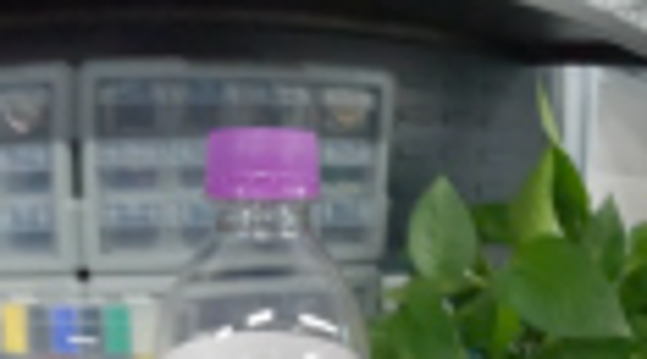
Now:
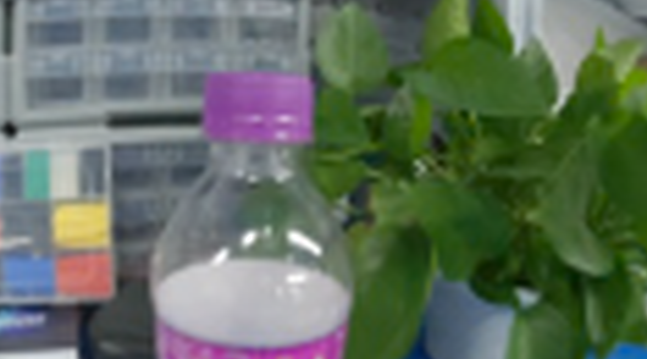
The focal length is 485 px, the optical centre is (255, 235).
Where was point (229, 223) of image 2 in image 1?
moved
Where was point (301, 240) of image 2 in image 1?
moved
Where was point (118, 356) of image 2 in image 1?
out of view
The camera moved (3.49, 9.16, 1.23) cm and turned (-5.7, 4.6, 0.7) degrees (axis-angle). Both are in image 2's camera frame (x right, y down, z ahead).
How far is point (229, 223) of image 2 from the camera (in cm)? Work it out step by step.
Match in image 1: it moved, so can't triangulate
Estimated depth: about 12.3 cm
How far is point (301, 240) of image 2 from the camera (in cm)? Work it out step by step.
Match in image 1: it moved, so can't triangulate
Estimated depth: about 12.4 cm
